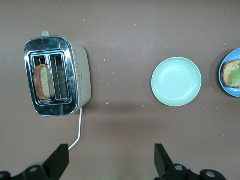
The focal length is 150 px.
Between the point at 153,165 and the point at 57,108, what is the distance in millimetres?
497

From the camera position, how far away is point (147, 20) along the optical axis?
0.570 m

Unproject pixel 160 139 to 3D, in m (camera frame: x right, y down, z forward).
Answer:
(0.176, 0.212, 0.640)

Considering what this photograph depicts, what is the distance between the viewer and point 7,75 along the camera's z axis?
637 mm

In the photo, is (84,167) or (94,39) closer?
(94,39)

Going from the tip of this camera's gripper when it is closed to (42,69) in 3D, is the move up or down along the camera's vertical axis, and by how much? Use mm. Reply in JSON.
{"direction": "up", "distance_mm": 127}

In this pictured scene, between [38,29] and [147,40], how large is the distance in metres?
0.455

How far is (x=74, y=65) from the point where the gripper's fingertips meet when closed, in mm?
336

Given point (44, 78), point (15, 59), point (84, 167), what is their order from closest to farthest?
point (44, 78)
point (15, 59)
point (84, 167)

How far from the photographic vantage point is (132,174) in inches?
26.52

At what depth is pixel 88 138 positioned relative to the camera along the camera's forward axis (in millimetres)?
659

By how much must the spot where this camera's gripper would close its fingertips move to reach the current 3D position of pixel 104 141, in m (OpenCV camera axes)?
(-0.064, 0.162, 0.492)

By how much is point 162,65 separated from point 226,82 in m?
0.262

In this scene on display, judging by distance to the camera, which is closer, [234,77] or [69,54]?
[69,54]

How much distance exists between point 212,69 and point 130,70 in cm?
32.9

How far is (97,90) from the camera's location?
0.623m

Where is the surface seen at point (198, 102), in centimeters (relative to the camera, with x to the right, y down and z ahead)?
(32.6, 4.7, 60.7)

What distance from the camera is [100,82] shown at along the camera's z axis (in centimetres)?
61.7

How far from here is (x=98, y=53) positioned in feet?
1.967

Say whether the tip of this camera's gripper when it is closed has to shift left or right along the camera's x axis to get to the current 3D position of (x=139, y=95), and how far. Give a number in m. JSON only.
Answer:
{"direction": "right", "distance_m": 0.088}

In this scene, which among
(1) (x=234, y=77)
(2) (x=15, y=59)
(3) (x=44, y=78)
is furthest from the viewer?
(2) (x=15, y=59)

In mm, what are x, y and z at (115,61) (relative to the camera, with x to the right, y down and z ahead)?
(-23, -125, 601)

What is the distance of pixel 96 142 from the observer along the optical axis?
0.659 m

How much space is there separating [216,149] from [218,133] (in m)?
0.076

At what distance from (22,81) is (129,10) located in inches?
21.61

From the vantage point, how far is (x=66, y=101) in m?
0.452
